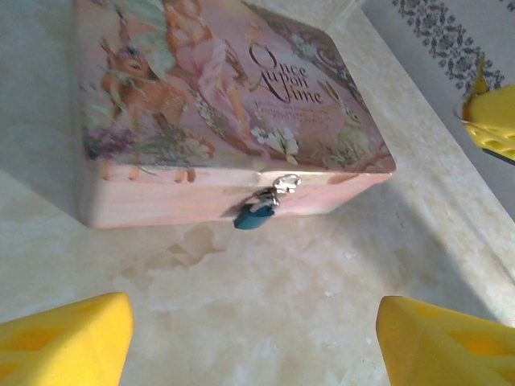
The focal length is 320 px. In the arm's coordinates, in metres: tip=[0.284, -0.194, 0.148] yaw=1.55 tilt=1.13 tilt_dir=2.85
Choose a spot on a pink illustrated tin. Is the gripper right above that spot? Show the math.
Pink illustrated tin: pixel (224, 96)
Where the gripper would land: (143, 359)
Offset right in the image ≈ 0.002 m
Offset up in the image ≈ 0.147 m
Image right, in the arm's axes = (cos(yaw), sin(yaw)) = (cos(1.55), sin(1.55)) = (0.021, 1.000)
Image up, in the arm's axes = (-sin(yaw), cos(yaw)) = (-1.000, 0.021)
Move = offset right × image right + offset up × image up = 0.002 × (0.021, 1.000) + 0.147 × (-1.000, 0.021) = (-0.147, 0.005) m
New position = tip + move = (0.284, -0.194) + (-0.147, 0.005) = (0.137, -0.189) m
Length of the move = √((-0.147)² + 0.005²) = 0.147 m
Lined up (within 0.02 m)? 0.147 ≥ 0.02, so no
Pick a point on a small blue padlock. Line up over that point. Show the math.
Small blue padlock: pixel (257, 215)
Where the gripper would land: (143, 359)
Offset right in the image ≈ 0.055 m
Offset up in the image ≈ 0.096 m
Image right, in the arm's axes = (cos(yaw), sin(yaw)) = (cos(1.55), sin(1.55)) = (0.021, 1.000)
Image up, in the arm's axes = (-sin(yaw), cos(yaw)) = (-1.000, 0.021)
Move = offset right × image right + offset up × image up = 0.055 × (0.021, 1.000) + 0.096 × (-1.000, 0.021) = (-0.095, 0.057) m
New position = tip + move = (0.284, -0.194) + (-0.095, 0.057) = (0.189, -0.137) m
Length of the move = √((-0.095)² + 0.057²) = 0.111 m
Already lined up (within 0.02 m)? 0.111 ≥ 0.02, so no
